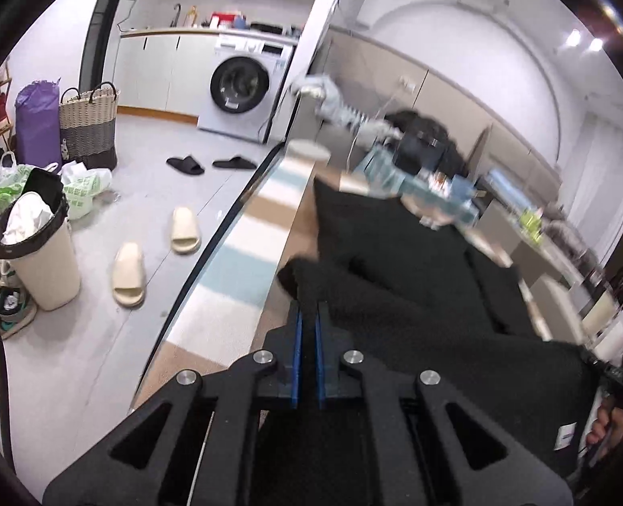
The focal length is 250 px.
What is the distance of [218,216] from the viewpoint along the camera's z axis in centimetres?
118.6

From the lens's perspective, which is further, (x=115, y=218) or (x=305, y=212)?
(x=115, y=218)

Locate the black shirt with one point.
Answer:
[395, 249]

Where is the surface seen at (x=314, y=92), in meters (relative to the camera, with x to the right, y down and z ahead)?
(0.023, -1.223, 1.609)

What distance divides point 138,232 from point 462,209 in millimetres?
1698

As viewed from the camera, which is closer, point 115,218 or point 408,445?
point 408,445

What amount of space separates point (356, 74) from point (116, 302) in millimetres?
2902

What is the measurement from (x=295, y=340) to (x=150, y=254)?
3.311 feet

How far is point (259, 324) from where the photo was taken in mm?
228

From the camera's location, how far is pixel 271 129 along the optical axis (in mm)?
2073

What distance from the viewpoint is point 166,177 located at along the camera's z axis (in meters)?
1.305

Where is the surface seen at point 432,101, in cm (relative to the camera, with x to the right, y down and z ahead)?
(148.2, -182.9, 234.6)

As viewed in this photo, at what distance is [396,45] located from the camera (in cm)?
197.5

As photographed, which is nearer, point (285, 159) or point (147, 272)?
point (285, 159)

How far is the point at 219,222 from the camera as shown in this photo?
115.5 centimetres

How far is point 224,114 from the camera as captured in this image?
1.976m

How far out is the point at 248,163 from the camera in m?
1.695

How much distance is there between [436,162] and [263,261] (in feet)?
4.982
